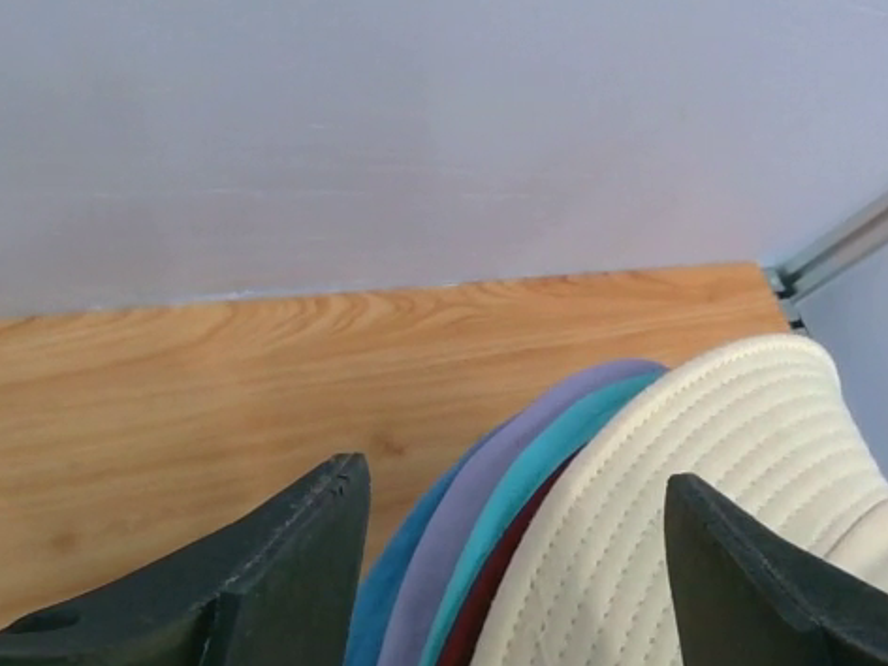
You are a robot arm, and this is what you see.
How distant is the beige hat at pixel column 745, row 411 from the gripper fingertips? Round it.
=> 4 in in a straight line.
